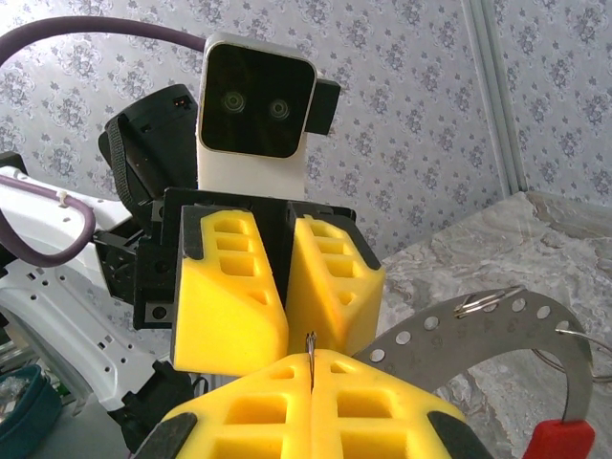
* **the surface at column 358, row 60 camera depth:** 71.0 centimeters
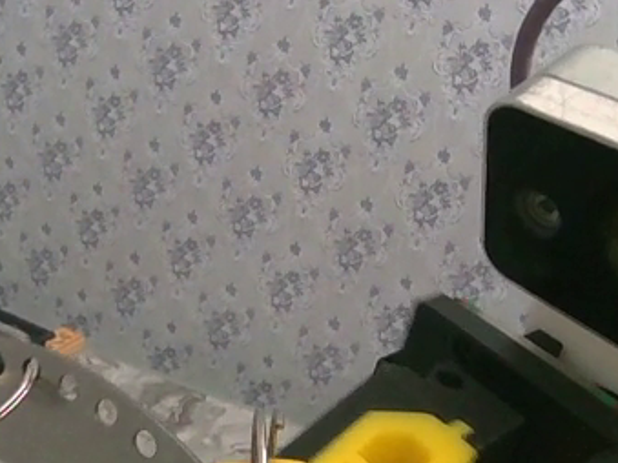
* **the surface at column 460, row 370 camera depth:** 15.4 centimeters
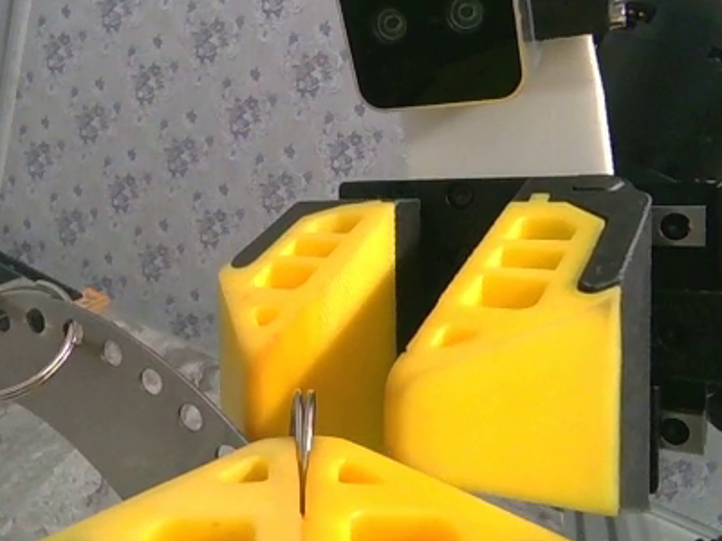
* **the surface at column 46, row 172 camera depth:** 80.0 centimeters
